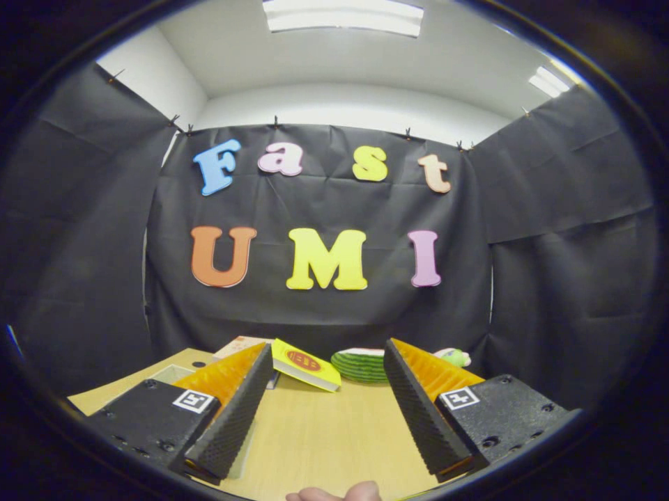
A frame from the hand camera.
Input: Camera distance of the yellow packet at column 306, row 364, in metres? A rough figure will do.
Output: 0.62
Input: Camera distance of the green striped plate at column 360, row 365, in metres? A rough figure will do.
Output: 0.64
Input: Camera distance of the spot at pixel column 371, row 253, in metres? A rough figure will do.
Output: 1.01
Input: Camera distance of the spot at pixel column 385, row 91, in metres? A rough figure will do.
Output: 1.35
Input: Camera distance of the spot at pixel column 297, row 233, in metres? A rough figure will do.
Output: 1.00
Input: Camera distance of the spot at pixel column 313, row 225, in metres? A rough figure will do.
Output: 1.02
